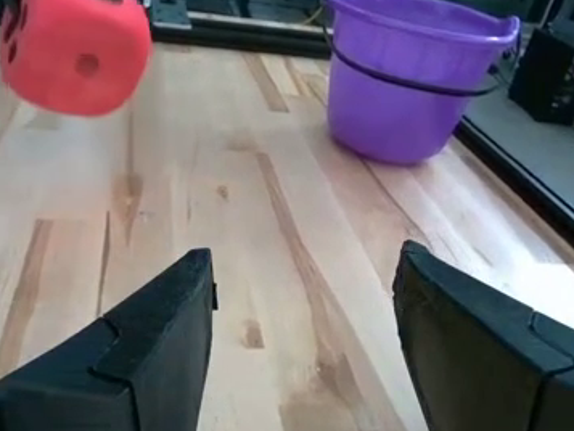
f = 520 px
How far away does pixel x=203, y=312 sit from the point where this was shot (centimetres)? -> 9.2
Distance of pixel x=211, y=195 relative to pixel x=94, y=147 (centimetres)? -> 11.3
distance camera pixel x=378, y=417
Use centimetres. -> 26.3
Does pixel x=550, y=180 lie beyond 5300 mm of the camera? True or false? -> false
